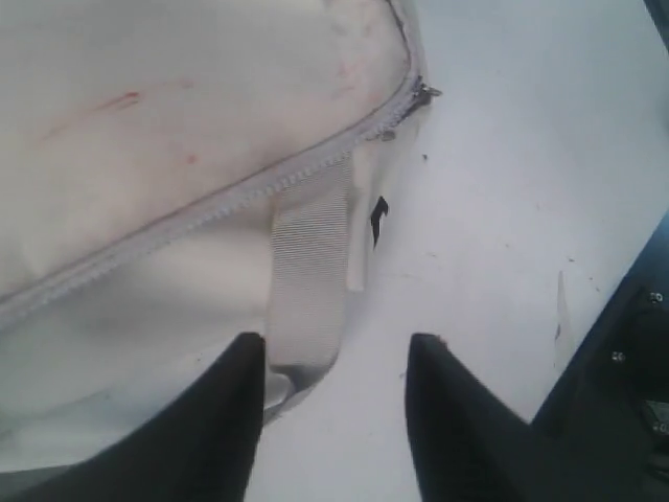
From the camera, how far is the spot at (630, 374)? Around 14.9 inches
In terms of distance to the camera, which is greater: the spot at (434, 133) or the spot at (24, 456)? The spot at (434, 133)
Give the depth of the spot at (423, 159) relative to the camera. Around 13.8 inches
